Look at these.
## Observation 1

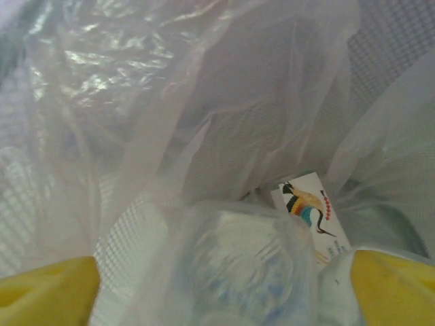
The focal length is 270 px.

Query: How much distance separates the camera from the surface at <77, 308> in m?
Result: About 0.081 meters
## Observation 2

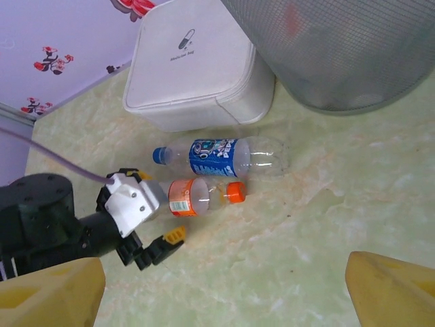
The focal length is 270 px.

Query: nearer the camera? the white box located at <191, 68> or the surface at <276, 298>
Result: The surface at <276, 298>
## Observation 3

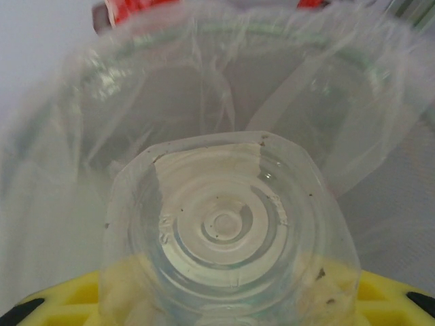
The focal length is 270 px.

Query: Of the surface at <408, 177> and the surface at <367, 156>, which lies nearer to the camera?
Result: The surface at <408, 177>
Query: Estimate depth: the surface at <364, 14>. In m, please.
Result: About 0.165 meters
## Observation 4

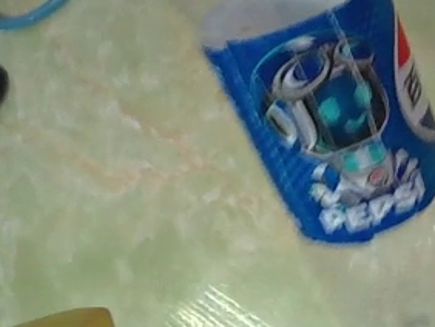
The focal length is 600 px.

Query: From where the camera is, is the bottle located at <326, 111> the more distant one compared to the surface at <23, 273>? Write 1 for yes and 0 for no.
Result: 0
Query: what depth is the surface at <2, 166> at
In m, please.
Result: About 0.483 meters
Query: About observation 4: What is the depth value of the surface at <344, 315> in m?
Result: About 0.334 meters
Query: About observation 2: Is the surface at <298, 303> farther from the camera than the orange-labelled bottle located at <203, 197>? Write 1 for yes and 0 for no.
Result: 0
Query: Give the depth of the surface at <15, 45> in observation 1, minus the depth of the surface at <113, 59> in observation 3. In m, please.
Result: 0.062 meters
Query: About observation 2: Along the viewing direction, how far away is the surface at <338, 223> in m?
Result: About 0.331 meters
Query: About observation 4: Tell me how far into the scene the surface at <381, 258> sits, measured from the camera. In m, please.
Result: About 0.202 meters
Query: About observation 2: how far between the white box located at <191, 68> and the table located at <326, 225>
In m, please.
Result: About 0.299 meters
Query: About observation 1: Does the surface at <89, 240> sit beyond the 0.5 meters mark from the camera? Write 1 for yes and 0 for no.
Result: 0
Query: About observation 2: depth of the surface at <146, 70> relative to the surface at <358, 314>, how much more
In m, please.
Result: About 0.380 meters
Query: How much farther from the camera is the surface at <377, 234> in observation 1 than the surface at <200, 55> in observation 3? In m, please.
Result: 0.085 meters
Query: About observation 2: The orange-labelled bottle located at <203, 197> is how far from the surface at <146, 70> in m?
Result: About 0.250 meters
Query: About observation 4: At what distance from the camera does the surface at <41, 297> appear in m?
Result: About 0.447 meters
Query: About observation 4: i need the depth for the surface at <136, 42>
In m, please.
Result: About 0.434 meters
